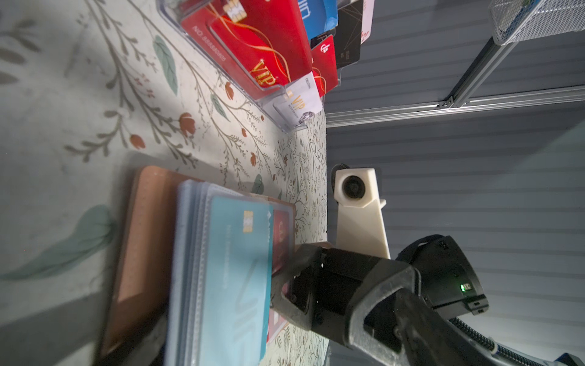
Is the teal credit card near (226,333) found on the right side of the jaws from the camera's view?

No.

